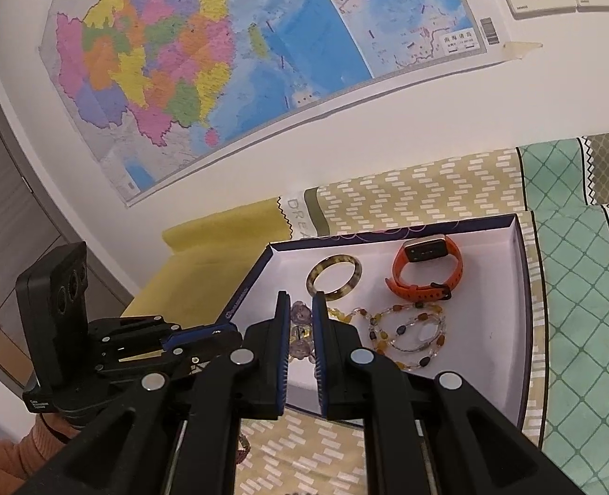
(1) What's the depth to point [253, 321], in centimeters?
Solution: Somewhere near 32.7 centimeters.
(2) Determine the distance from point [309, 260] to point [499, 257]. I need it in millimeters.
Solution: I'd say 219 millimeters.
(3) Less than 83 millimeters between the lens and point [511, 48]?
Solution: no
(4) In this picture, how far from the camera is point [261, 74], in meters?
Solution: 0.322 meters from the camera.
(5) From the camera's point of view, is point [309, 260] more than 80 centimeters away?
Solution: no
